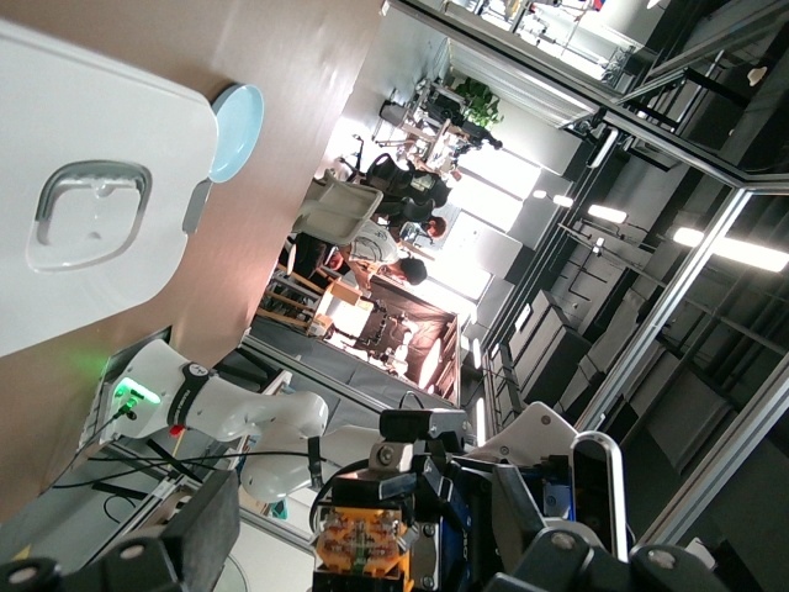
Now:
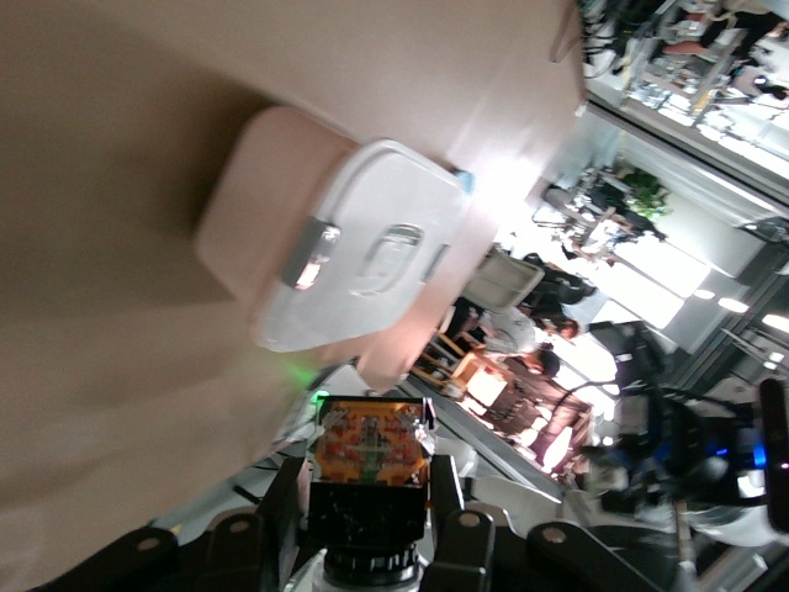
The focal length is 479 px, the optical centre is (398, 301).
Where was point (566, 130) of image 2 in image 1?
[373, 31]
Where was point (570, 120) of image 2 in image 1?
[375, 19]
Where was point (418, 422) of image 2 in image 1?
moved
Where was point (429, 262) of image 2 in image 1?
[188, 206]
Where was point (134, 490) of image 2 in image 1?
out of view
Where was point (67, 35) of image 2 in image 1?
out of view
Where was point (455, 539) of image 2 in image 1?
on the gripper
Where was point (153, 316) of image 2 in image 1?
out of view
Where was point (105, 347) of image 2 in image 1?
out of view
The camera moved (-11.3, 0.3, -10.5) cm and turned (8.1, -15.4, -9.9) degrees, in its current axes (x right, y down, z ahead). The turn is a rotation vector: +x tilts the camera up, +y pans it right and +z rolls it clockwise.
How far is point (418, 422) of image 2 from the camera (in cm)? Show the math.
Same point in image 1: it moved, so can't triangulate
Depth ≈ 14.8 cm
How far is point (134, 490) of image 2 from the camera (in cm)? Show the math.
Same point in image 1: out of view, so can't triangulate
Depth ≈ 71.7 cm
